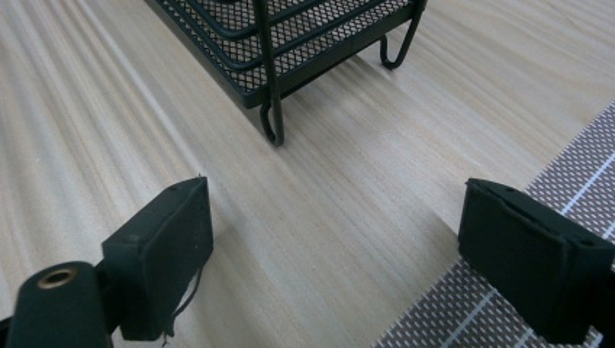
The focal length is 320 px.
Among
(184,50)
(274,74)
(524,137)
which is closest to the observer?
(274,74)

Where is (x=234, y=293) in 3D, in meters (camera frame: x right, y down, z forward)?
(-0.022, 0.036, 0.095)

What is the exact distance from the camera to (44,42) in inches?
5.91

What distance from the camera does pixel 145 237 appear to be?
6.0 cm

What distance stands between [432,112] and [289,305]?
0.300ft

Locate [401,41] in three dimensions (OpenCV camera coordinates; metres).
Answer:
(0.044, -0.062, 0.148)

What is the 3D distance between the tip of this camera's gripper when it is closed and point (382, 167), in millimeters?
21

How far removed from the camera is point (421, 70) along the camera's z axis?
0.139 m

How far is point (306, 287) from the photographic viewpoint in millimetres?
95

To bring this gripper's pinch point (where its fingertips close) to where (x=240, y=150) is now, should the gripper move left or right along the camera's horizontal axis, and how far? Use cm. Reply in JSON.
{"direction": "left", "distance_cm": 3.4}

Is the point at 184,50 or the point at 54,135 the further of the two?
the point at 184,50

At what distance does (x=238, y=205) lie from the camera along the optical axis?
10.9 cm

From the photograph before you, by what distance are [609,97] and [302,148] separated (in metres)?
0.129

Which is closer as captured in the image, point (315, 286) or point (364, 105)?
point (315, 286)

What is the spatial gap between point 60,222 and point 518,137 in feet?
0.554

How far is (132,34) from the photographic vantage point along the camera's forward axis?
15.3 cm

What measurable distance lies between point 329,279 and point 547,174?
0.284 ft

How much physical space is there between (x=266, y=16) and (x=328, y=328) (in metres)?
0.083

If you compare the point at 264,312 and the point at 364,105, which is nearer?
the point at 264,312

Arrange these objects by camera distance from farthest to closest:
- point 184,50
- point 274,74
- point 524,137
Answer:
point 184,50 > point 524,137 > point 274,74

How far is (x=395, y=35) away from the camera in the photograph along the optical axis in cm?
15.0

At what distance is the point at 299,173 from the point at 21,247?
0.309 ft

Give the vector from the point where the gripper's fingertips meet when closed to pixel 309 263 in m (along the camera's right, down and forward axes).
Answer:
(-0.008, 0.021, -0.014)

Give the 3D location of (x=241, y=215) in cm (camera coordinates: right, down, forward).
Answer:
(-2.2, 1.4, 10.7)

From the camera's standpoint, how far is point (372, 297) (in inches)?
3.68

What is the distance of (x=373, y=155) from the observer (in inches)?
4.63

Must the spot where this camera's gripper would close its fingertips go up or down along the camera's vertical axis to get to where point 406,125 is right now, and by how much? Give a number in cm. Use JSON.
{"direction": "up", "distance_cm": 2.6}
